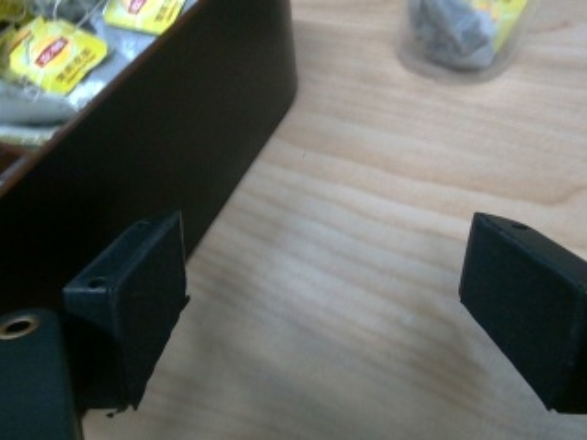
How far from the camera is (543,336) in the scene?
0.221ft

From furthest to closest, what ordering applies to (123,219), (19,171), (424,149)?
(424,149), (123,219), (19,171)

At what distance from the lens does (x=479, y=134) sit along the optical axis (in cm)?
14.8

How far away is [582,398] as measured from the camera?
63 millimetres

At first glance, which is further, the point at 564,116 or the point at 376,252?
the point at 564,116

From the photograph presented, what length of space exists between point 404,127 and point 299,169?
44mm

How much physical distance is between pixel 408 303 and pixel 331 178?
5.2 centimetres

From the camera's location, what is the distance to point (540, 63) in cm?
16.8

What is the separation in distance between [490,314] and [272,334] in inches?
2.24

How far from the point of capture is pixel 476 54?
15.7cm

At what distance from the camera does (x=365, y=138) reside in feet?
0.501

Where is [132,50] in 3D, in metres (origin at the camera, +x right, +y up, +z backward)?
(-0.060, 0.063, -0.147)

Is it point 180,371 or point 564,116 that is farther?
point 564,116

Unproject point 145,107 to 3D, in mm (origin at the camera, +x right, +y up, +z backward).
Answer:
(-34, 26, -91)

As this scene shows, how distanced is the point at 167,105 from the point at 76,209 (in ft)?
0.111

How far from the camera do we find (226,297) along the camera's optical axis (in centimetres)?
12.0

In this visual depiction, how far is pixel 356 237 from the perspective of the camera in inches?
5.04

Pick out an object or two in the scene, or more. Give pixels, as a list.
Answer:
- small clear cup (463, 32)
